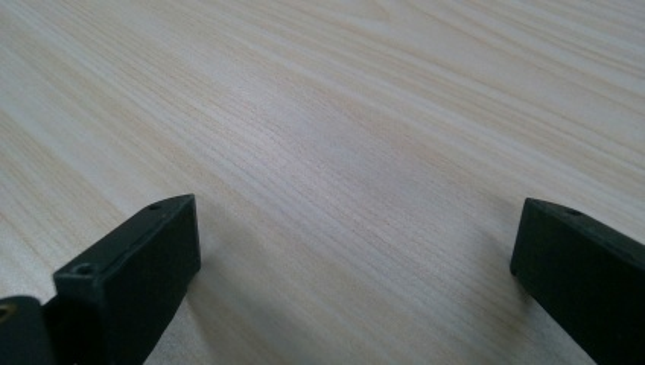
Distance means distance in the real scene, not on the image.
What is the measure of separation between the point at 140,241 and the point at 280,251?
0.152ft

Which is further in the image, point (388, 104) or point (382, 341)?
point (388, 104)

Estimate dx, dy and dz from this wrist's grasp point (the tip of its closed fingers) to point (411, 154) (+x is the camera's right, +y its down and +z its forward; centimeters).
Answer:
(2.3, -1.6, 0.4)

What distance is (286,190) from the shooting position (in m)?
0.110

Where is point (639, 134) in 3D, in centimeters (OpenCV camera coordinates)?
(11.5, -1.7, 11.9)

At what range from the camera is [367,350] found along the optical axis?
0.088 metres

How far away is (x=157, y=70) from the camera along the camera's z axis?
13.5cm

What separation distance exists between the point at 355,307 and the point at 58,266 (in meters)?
0.088

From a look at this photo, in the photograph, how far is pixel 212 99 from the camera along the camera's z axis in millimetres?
128

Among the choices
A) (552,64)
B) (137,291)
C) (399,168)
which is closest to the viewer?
(137,291)

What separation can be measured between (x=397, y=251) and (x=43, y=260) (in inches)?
4.21

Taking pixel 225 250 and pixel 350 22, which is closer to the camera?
pixel 225 250

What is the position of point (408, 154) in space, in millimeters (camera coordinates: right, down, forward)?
(30, -10, 116)

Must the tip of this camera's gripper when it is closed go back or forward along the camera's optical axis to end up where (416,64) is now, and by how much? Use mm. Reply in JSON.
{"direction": "forward", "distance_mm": 24}

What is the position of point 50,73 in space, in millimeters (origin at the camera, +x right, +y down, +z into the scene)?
(-111, -45, 135)

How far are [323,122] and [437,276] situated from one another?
0.213ft

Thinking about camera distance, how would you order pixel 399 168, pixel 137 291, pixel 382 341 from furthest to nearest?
pixel 399 168 > pixel 382 341 > pixel 137 291

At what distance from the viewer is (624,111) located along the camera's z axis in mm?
124

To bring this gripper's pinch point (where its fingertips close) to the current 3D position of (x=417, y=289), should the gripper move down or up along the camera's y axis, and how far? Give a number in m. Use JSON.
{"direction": "down", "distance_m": 0.024}

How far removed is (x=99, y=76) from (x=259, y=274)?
0.351 ft

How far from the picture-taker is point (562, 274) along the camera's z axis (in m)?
0.070

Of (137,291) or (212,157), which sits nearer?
(137,291)

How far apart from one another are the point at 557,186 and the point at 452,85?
5.2 cm

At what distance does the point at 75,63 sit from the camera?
0.450 ft

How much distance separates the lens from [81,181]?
111mm

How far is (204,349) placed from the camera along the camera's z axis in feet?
0.289

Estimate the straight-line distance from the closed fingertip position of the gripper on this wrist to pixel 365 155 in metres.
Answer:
0.017
